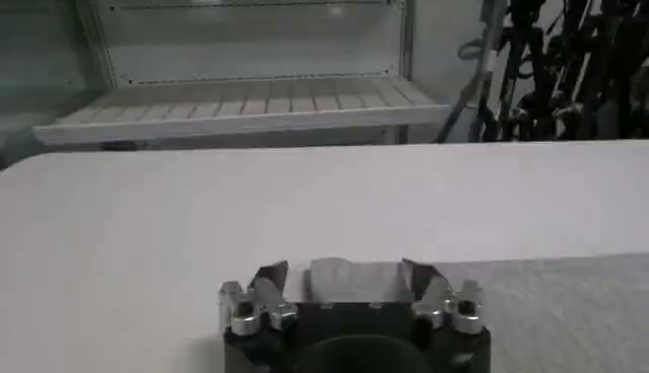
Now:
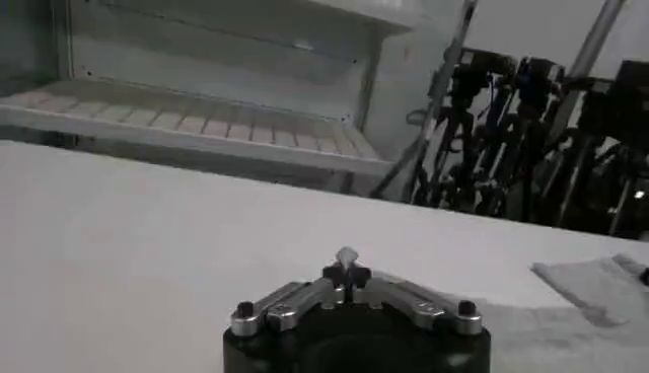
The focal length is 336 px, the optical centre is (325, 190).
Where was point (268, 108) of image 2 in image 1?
[305, 77]
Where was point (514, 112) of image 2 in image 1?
[598, 12]
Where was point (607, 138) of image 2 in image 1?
out of view
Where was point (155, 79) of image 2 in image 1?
[190, 72]
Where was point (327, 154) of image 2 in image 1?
[375, 110]
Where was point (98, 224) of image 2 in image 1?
[139, 221]
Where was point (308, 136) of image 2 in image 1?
[351, 95]
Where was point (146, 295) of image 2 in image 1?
[191, 291]
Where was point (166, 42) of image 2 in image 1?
[192, 31]
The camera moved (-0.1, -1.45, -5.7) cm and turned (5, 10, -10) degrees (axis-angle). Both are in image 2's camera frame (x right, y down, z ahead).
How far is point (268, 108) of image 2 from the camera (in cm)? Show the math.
Same point in image 1: (305, 77)
Lens distortion: small
Without the rotation = (305, 77) rotated by (-5, -10, 10) degrees = (264, 100)
Disparity in y = 100 - 108 = -8 px, too small to triangulate
Depth by eye: about 112.6 cm
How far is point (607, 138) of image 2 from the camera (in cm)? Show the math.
Same point in image 1: out of view, so can't triangulate
Depth by eye: about 124.4 cm
